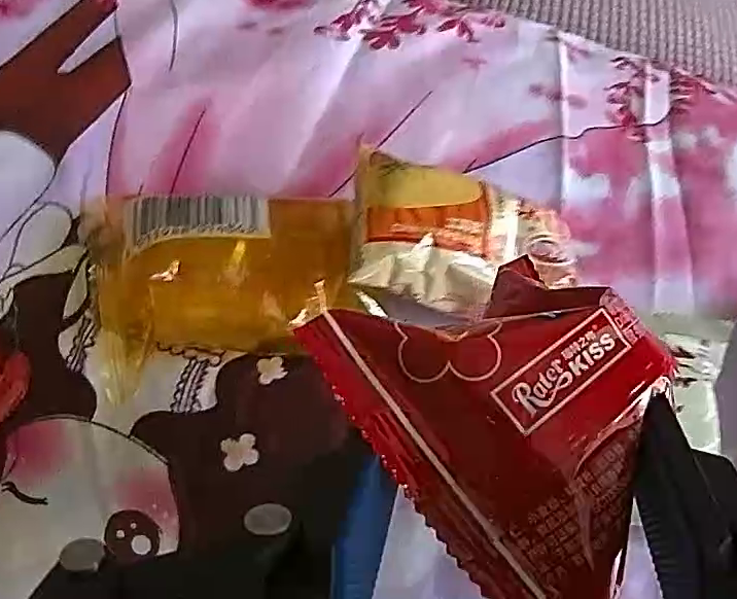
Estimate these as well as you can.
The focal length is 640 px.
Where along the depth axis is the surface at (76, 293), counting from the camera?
Roughly 22 centimetres.

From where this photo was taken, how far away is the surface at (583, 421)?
10 centimetres.

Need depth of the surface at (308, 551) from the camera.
About 8 centimetres from the camera.

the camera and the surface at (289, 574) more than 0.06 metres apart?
Yes.

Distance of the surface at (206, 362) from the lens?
I'd say 22 centimetres.

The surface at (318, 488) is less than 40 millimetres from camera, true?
No.

